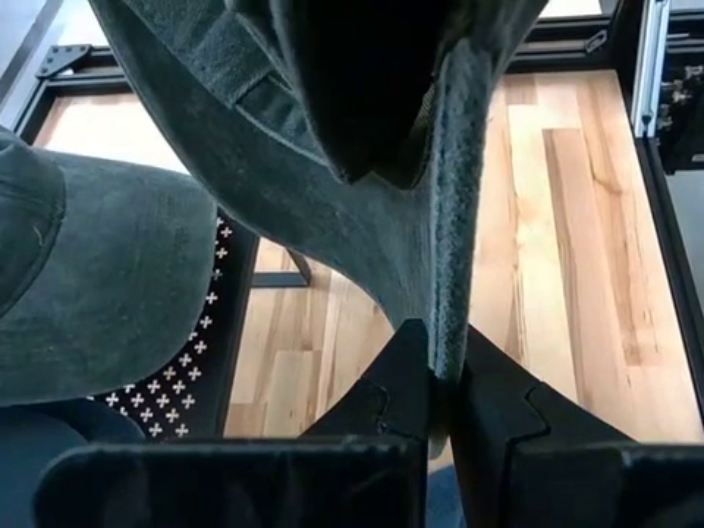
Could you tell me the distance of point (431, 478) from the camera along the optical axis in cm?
35.7

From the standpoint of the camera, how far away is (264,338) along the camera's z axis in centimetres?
45.2

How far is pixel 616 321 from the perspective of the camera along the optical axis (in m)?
0.40

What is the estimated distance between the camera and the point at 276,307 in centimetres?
46.6

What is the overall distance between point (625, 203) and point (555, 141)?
0.10 m

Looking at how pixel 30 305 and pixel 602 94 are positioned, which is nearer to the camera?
pixel 30 305

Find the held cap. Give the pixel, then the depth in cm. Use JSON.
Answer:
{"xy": [449, 294], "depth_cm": 7.4}

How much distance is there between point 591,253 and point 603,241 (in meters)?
0.02

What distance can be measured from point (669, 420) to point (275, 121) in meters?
0.39

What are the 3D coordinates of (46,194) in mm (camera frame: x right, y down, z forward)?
(-152, -35, 249)

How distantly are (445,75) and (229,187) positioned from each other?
0.12 m

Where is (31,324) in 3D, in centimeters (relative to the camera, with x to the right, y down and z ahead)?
(-15.2, 2.9, 23.8)

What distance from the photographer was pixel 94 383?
0.25 metres

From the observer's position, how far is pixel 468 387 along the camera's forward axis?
7.5 cm

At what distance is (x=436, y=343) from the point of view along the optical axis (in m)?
0.08

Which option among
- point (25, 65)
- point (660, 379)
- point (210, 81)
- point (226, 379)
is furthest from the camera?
point (25, 65)

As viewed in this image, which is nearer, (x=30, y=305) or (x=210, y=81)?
(x=210, y=81)

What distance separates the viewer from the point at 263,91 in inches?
5.90
